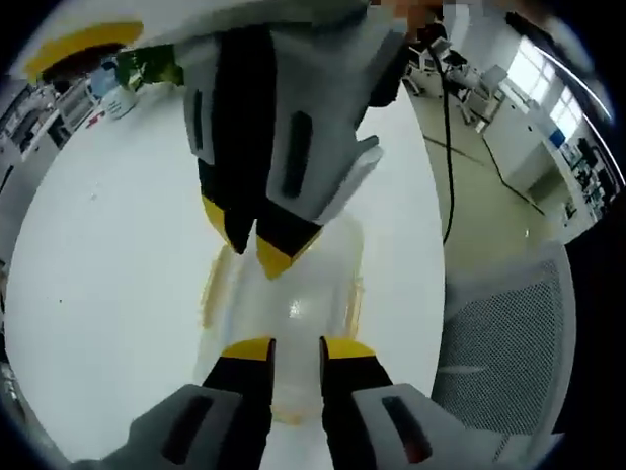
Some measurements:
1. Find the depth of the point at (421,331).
Relative to the camera, the point at (421,331) sits at a depth of 0.209 m.
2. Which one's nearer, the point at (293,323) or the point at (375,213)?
Of the point at (293,323) and the point at (375,213), the camera is closer to the point at (293,323).
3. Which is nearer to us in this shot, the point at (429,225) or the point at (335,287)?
Looking at the point at (429,225) and the point at (335,287), what sits nearer the lens is the point at (335,287).
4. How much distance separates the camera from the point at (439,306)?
The photo places the point at (439,306) at a depth of 0.223 m.
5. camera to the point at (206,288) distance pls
The distance from the camera to the point at (206,288) comes out to 0.210 m.
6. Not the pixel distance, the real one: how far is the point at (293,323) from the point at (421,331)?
Taking depth into account, the point at (293,323) and the point at (421,331) are 0.150 m apart.
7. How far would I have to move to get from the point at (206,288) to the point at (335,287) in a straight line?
From the point at (206,288) to the point at (335,287) it is 0.143 m.
